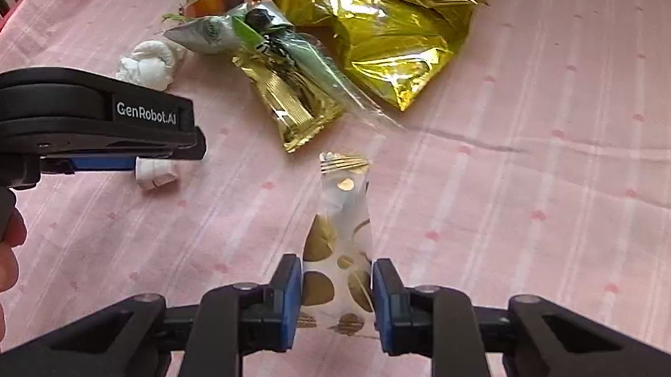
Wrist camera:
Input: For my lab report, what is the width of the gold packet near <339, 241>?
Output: 2.0 cm
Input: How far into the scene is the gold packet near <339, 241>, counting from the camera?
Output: 13.9 cm
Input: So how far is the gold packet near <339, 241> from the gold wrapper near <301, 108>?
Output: 11.0 cm
